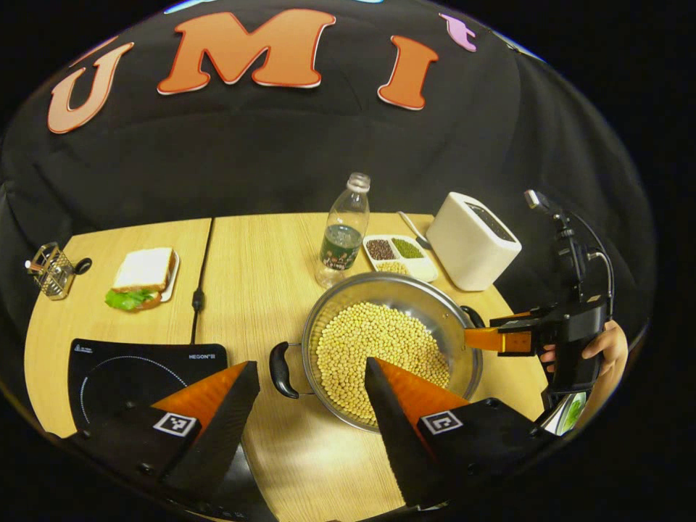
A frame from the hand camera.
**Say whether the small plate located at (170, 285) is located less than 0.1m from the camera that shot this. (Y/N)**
N

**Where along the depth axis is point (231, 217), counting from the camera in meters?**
0.516m

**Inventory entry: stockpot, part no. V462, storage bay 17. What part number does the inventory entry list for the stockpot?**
V462

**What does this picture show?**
A fisheye view shows black and orange gripper jaws over a table with a metal pot of yellow beans, a sandwich, a bottle, a toaster and a cooktop, while a hand holds another gripper at the right.

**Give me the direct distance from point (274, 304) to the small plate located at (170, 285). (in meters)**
0.190m

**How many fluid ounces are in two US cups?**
Two US cups equal 16 US fluid ounces.

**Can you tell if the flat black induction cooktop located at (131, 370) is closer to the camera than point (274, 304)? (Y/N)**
Y

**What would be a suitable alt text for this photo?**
Grippers work around a pot of yellow beans on a kitchen-style tabletop.

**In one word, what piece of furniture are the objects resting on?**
Table

